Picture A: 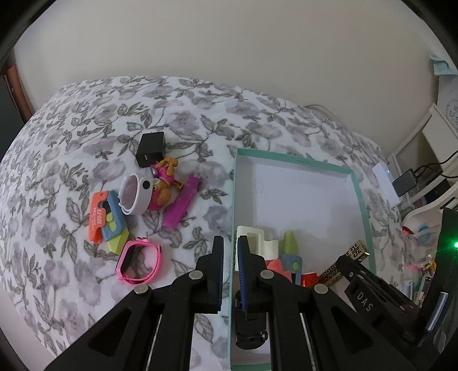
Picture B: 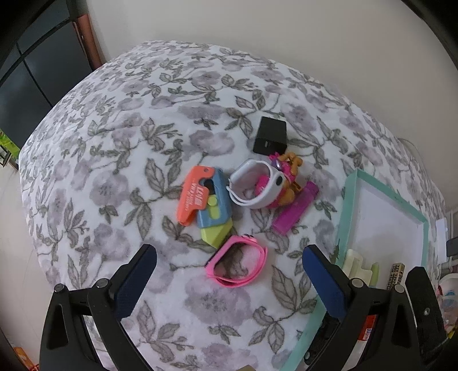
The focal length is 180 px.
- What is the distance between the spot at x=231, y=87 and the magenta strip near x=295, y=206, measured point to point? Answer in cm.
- 25.4 centimeters
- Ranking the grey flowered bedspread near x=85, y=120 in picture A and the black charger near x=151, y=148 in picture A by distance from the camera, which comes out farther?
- The grey flowered bedspread
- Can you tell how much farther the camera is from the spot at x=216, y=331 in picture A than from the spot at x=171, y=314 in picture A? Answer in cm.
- 11.4 centimeters
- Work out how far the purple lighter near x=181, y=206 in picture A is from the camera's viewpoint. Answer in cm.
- 22.2 centimeters
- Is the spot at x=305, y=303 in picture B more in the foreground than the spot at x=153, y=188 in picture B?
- Yes
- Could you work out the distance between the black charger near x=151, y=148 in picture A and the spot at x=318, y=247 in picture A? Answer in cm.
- 28.4 centimeters
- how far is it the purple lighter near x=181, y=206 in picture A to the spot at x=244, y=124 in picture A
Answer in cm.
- 20.4 centimeters
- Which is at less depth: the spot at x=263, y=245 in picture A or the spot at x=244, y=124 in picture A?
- The spot at x=263, y=245 in picture A
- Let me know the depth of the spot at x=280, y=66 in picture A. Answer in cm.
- 34.0 centimeters
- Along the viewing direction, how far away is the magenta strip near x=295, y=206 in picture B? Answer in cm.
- 20.0 centimeters
